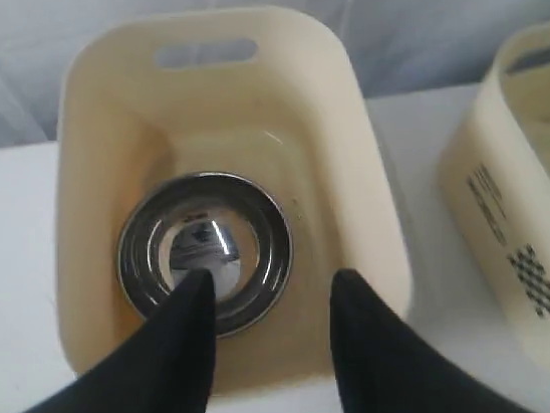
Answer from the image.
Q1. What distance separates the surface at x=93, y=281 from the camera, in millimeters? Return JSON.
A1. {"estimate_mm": 297}

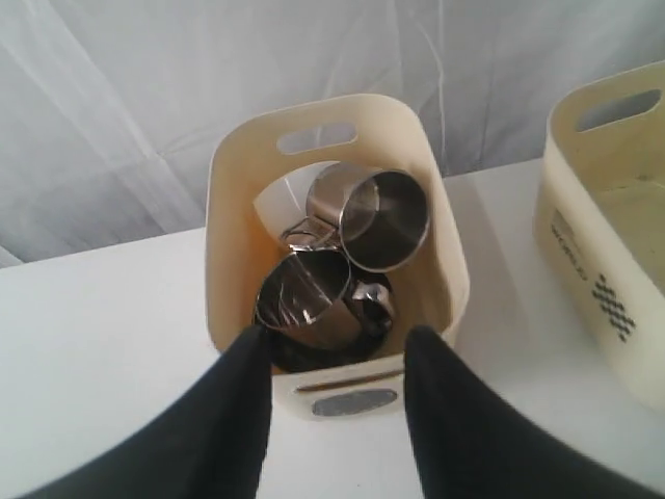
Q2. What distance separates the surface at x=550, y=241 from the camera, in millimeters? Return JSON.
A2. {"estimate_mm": 454}

